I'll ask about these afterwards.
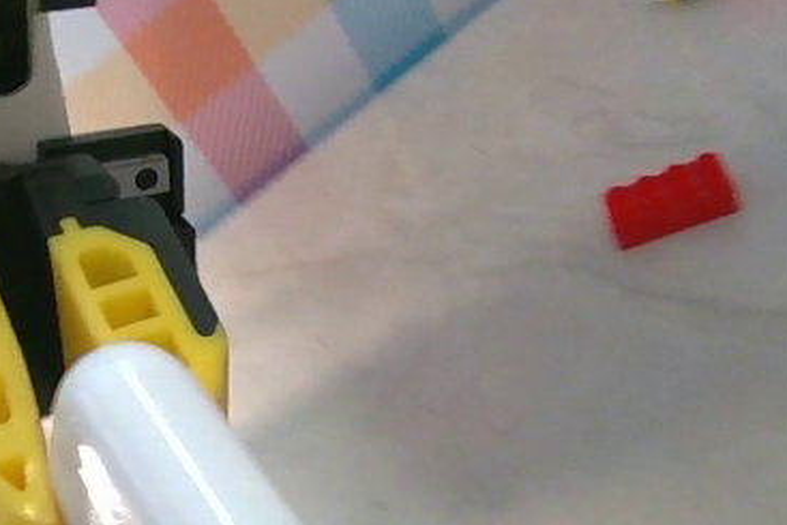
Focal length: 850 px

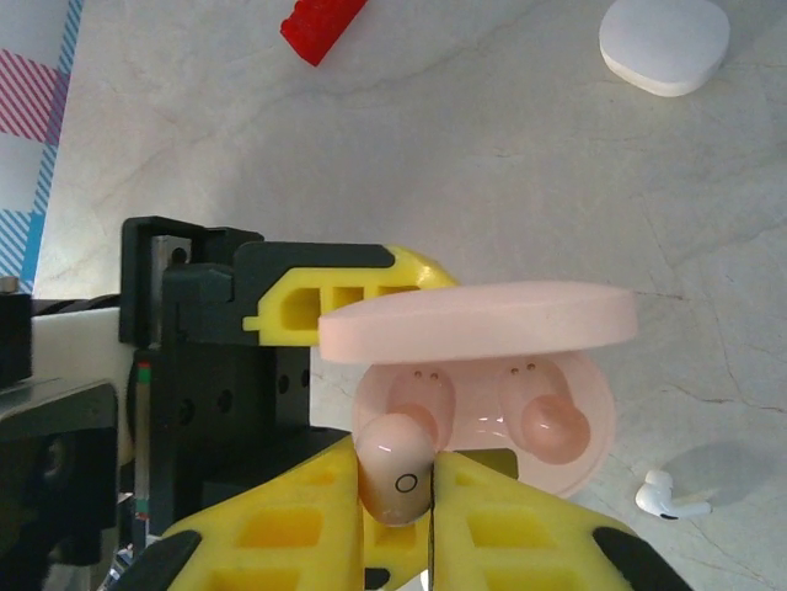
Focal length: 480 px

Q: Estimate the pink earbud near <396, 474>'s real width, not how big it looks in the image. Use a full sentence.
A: A grasp on the pink earbud near <396, 474> requires a jaw opening of about 13 millimetres.
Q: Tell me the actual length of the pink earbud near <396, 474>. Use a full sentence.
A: The actual length of the pink earbud near <396, 474> is close to 20 millimetres.
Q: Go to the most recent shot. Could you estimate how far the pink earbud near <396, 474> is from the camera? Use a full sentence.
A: The pink earbud near <396, 474> appears at a camera distance of 83 millimetres.
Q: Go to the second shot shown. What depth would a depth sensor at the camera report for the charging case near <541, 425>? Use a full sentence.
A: Seen from the camera, the charging case near <541, 425> lies at a depth of 103 millimetres.
